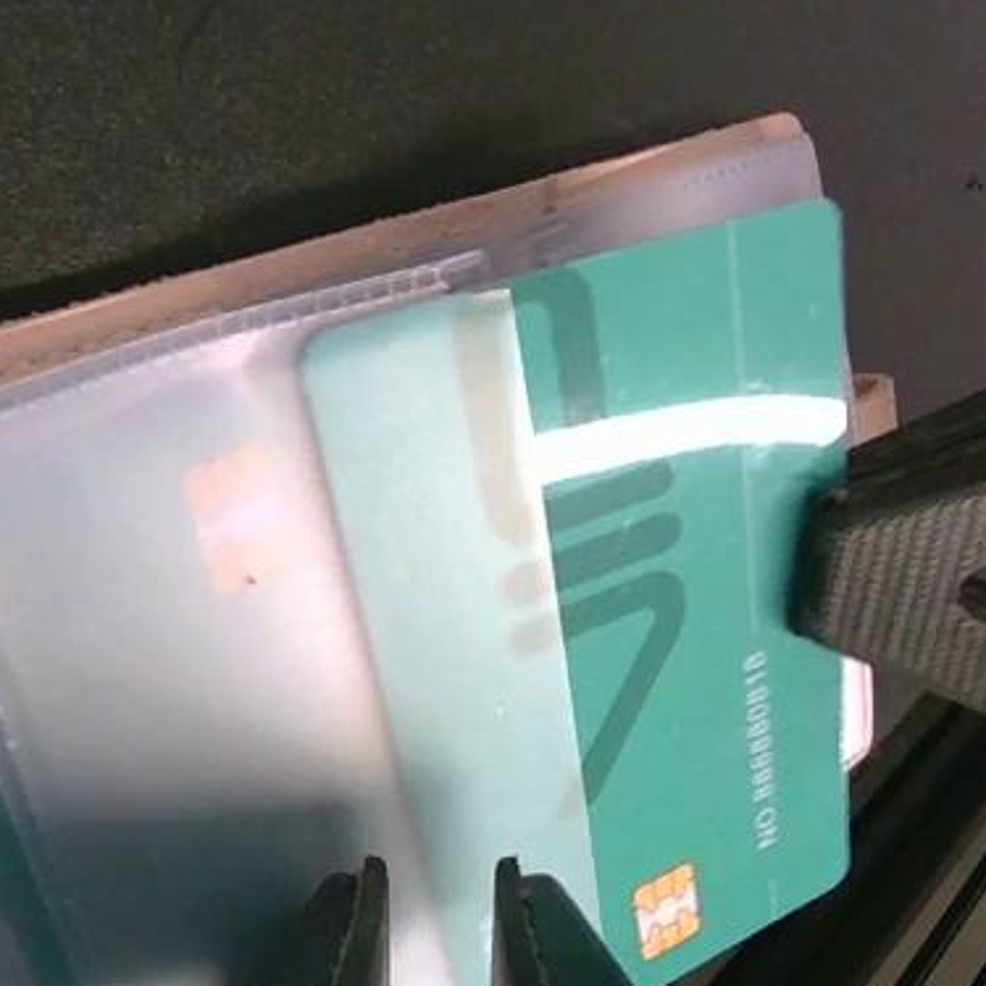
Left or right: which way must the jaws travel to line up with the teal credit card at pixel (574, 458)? Right.
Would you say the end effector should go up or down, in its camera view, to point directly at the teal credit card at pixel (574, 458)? Up.
